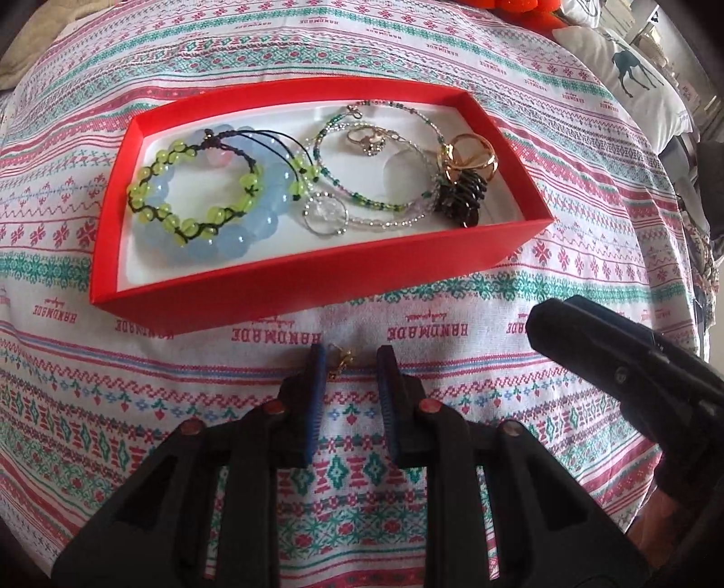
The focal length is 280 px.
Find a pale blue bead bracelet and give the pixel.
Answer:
(254, 225)

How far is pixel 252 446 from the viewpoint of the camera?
0.06m

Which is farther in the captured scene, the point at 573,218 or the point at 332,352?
the point at 573,218

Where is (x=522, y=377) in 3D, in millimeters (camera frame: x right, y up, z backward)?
(99, -54, -132)

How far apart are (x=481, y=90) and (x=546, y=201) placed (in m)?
0.14

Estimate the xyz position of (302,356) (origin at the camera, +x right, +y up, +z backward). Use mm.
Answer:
(-21, -31, -117)

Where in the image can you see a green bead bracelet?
(190, 194)

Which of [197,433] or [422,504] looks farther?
[422,504]

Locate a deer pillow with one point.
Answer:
(634,68)

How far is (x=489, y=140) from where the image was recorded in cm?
11.7

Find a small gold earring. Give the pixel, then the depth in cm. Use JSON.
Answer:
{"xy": [343, 362], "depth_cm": 12.0}

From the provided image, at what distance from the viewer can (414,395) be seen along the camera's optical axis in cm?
8.4

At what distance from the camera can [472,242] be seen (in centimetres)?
9.5

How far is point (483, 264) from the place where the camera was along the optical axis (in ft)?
0.43

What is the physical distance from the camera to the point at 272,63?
6.23 inches

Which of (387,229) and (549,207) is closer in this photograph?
(387,229)

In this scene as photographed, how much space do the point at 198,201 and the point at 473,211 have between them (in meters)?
0.11

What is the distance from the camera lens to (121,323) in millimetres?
103

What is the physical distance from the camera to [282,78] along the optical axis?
0.16 m

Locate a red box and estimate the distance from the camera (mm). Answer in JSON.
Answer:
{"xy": [289, 289], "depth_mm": 92}

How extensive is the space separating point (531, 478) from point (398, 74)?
0.25m

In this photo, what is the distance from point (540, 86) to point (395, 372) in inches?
15.87
